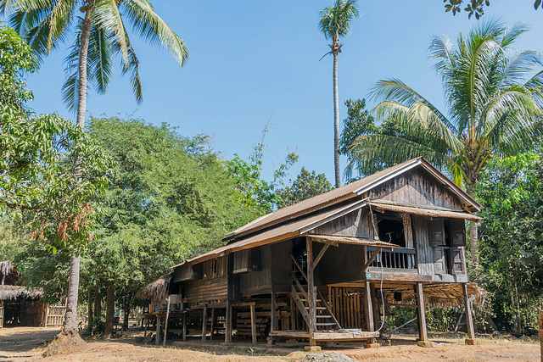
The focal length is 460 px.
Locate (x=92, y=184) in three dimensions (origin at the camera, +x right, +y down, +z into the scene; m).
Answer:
(-4.67, 0.09, 11.91)

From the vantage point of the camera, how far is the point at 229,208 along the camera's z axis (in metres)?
24.3

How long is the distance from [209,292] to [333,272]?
5.65 meters

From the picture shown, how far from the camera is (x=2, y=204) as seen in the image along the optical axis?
9.52m

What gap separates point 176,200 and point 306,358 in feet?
43.7

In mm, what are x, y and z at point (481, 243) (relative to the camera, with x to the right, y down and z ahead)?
(10333, 3089, 22422)

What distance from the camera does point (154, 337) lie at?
21188mm

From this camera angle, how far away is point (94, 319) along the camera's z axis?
25672 mm

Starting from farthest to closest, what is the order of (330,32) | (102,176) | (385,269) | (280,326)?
(330,32) → (280,326) → (385,269) → (102,176)

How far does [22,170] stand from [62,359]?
664cm

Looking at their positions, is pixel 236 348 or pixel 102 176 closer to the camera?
pixel 102 176

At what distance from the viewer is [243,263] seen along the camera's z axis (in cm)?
1633

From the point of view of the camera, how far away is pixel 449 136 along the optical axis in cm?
1952

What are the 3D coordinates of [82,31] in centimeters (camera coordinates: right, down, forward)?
(-717, -567, 1730)

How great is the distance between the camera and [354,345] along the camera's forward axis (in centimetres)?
1483

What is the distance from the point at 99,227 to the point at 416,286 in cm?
1274

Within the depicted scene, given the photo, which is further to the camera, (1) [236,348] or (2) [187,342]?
(2) [187,342]

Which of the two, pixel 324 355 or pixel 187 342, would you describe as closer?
pixel 324 355

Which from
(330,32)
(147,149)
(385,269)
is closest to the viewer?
(385,269)

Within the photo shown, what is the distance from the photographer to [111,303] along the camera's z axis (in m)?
21.9

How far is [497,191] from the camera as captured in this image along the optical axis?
19828 millimetres

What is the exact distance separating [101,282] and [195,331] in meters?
4.90

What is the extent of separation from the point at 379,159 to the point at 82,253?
15218 millimetres
